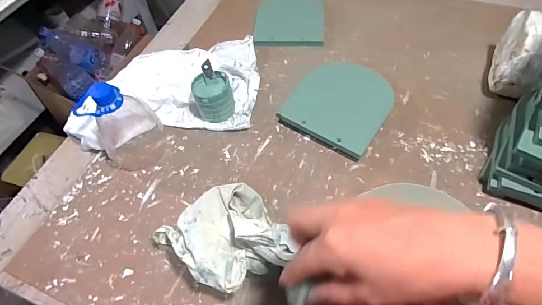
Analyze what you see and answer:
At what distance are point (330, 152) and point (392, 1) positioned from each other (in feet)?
1.38

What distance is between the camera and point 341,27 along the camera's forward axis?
28.38 inches

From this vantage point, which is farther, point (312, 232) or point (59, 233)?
point (59, 233)

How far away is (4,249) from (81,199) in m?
0.12

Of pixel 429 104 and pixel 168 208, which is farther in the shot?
pixel 429 104

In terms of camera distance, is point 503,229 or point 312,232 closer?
point 503,229

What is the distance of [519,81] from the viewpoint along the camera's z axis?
54.4 cm

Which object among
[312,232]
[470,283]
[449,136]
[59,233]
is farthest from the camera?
[449,136]

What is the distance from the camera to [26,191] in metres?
0.55

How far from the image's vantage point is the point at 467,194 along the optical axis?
0.50 m

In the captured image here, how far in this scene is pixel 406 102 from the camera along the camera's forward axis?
1.969 ft

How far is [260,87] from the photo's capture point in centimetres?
63.5

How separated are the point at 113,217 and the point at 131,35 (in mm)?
1155

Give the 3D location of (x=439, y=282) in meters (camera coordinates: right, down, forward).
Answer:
(0.100, 0.078, 0.202)

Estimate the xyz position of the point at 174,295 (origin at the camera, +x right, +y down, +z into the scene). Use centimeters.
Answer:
(-12.6, 18.5, 44.1)

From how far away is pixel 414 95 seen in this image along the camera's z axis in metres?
0.61

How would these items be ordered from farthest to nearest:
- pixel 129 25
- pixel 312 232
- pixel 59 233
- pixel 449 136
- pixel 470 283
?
pixel 129 25, pixel 449 136, pixel 59 233, pixel 312 232, pixel 470 283

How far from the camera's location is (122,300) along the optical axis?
0.44 m

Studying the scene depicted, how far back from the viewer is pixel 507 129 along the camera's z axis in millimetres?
508

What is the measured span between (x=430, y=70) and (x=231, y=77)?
0.38 m

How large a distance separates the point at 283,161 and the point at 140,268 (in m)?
0.26

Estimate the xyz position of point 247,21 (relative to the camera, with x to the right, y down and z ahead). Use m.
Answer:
(-0.050, -0.282, 0.730)

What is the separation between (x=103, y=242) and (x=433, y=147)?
1.718ft
